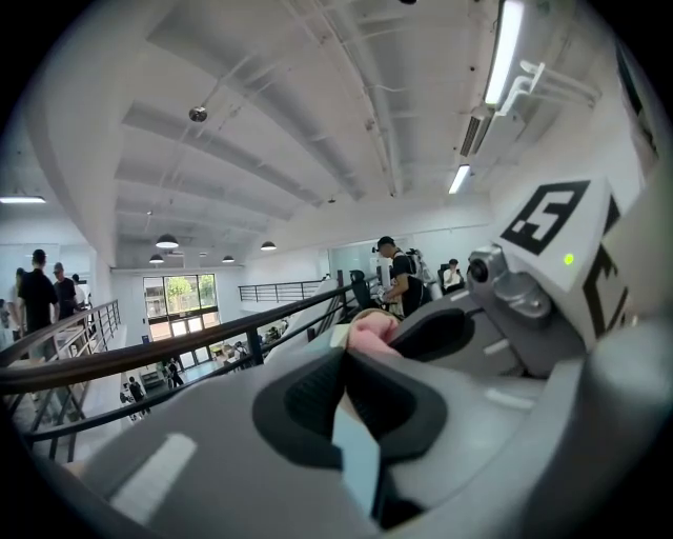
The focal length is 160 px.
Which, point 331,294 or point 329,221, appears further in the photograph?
point 329,221

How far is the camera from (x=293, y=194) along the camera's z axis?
14.322ft

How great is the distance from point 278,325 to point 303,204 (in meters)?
6.76

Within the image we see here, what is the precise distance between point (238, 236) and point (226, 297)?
2.88 meters

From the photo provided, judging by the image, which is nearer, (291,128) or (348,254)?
(291,128)

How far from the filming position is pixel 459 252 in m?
4.11

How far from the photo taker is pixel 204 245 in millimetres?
5375

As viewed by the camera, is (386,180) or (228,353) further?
(228,353)

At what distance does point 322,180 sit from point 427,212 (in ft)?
10.67

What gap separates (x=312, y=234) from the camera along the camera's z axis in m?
5.76

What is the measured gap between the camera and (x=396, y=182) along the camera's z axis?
3852mm

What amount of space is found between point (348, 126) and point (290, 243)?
463.0 cm

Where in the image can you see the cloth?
(371, 331)

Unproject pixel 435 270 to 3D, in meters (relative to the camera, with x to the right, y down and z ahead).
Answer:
(2.890, 0.031, 4.404)

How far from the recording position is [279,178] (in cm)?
372.7

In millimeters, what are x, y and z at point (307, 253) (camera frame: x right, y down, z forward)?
(-1221, -594, 5882)

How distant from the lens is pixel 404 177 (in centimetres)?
382.1

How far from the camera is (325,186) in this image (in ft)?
14.76
